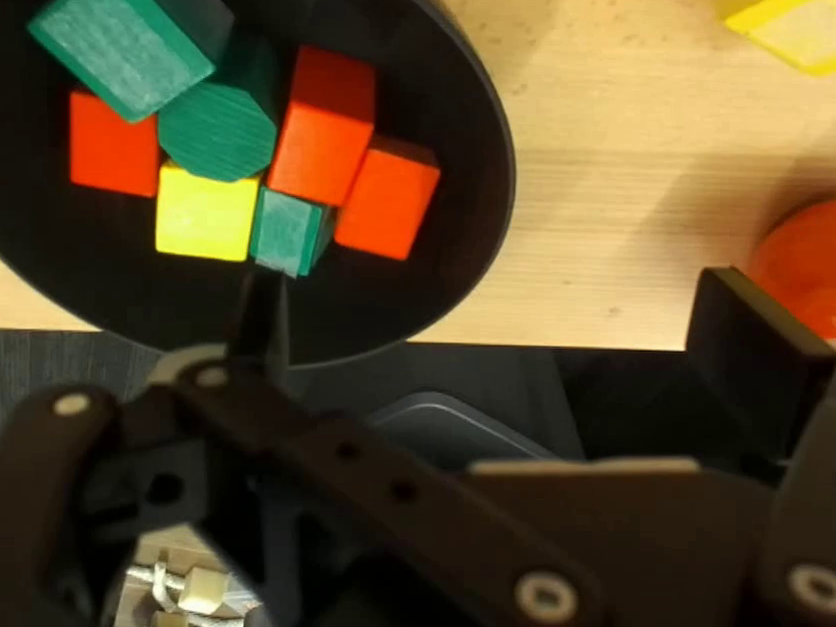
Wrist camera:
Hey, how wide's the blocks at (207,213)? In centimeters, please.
The blocks at (207,213): about 3.4 centimeters.
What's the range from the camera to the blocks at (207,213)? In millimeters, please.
262 millimeters or so.
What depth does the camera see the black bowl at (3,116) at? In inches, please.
About 8.9 inches.
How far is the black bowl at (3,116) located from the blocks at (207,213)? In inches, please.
About 2.8 inches apart.
